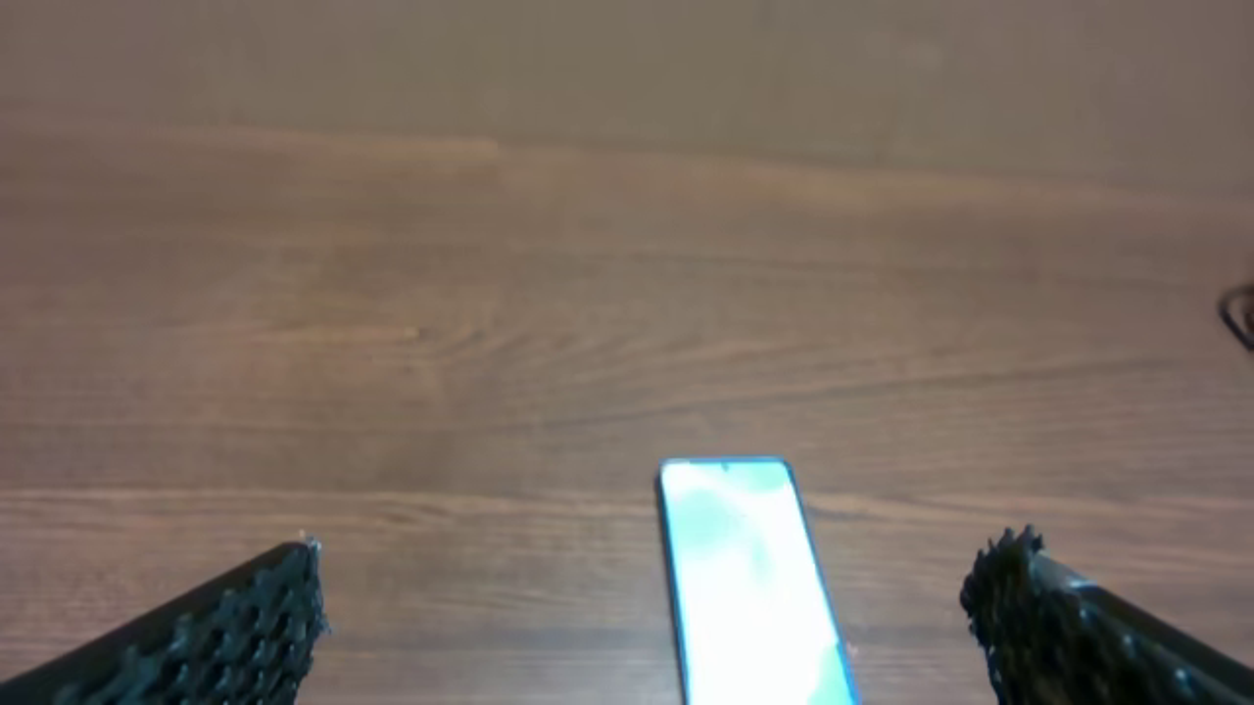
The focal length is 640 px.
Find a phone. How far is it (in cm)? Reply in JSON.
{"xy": [765, 657], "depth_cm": 28.7}
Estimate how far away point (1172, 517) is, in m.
0.369
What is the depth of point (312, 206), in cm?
49.0
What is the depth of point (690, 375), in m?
0.408
